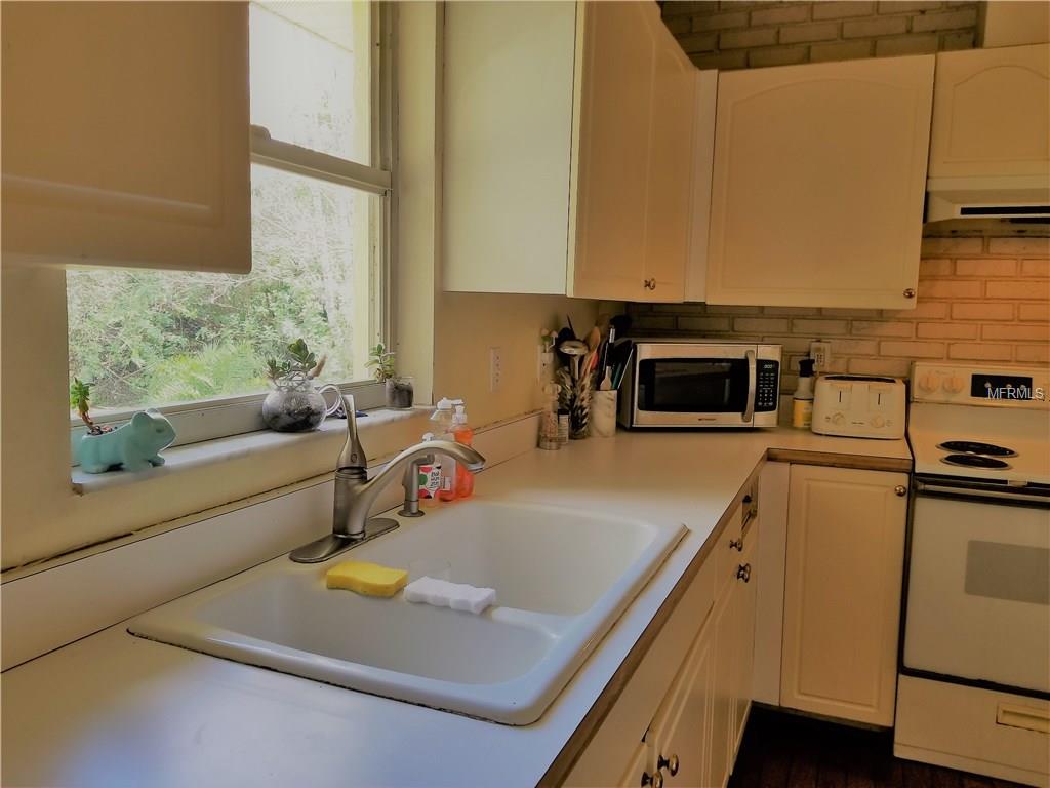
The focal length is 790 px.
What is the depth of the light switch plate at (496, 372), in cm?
209.5
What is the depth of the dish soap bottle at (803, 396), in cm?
287.6
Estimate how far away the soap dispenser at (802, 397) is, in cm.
287.6
